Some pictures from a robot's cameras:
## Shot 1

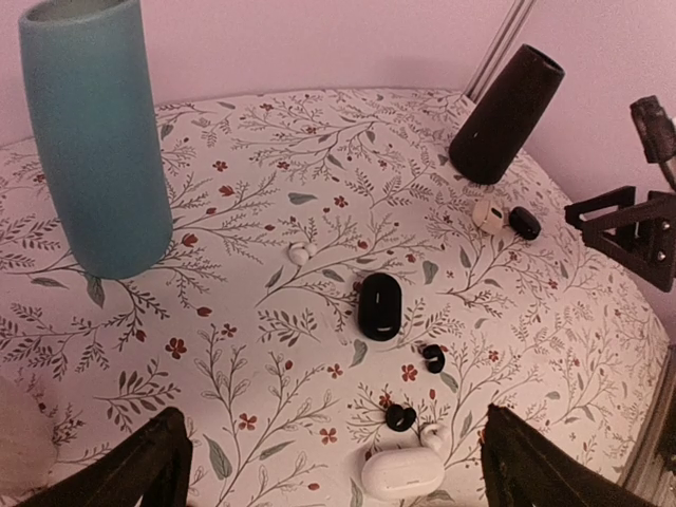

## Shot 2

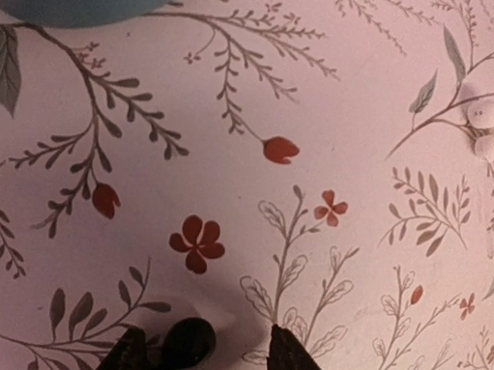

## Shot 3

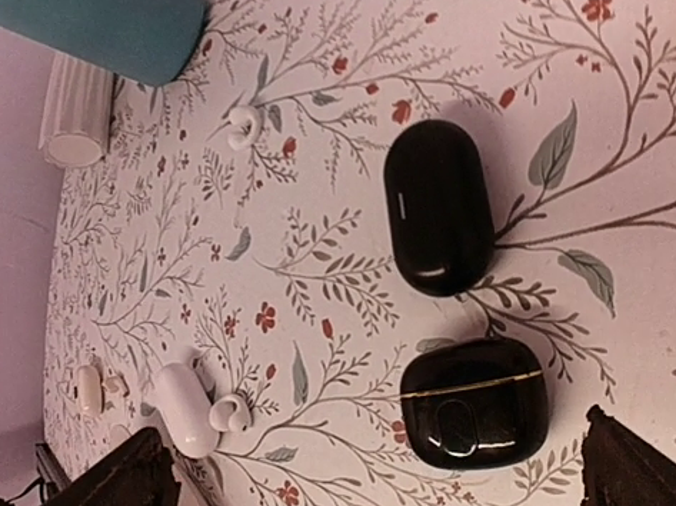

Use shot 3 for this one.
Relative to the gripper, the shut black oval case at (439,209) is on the right.
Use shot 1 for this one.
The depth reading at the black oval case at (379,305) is 0.31 meters.
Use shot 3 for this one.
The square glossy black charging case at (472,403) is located 0.06 meters from the end effector's fingertips.
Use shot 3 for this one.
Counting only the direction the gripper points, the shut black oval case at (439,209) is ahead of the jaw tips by 0.09 meters.
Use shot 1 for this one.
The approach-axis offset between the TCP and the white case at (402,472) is 0.07 meters.
